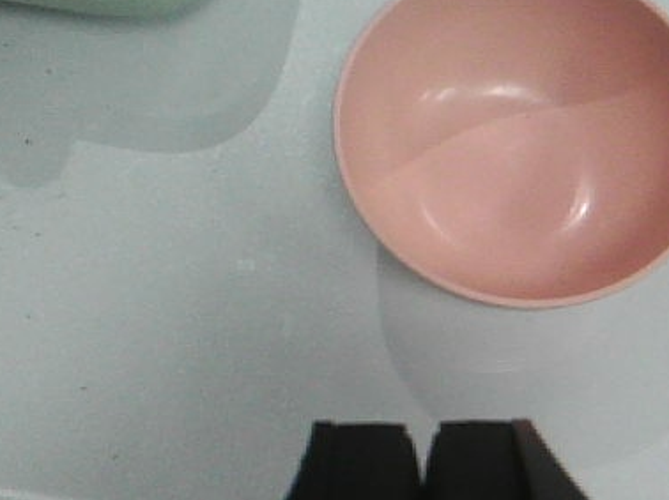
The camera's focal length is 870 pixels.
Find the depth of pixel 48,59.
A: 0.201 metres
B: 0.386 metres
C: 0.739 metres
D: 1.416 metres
B

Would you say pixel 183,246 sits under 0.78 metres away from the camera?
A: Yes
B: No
A

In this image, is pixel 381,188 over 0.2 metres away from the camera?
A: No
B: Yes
B

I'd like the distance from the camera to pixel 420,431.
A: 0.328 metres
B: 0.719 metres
A

